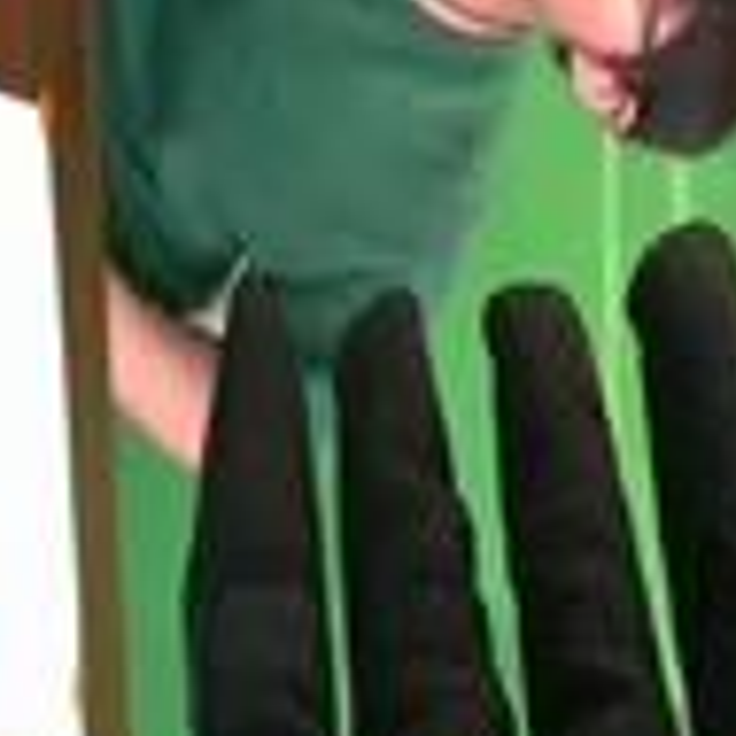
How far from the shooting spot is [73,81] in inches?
18.69

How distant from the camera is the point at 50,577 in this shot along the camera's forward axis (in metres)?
0.424

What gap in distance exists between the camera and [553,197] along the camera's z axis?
4.605 feet

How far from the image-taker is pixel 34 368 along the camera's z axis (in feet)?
1.377

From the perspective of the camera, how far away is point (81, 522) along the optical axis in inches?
18.10

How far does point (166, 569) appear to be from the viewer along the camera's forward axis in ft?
4.980
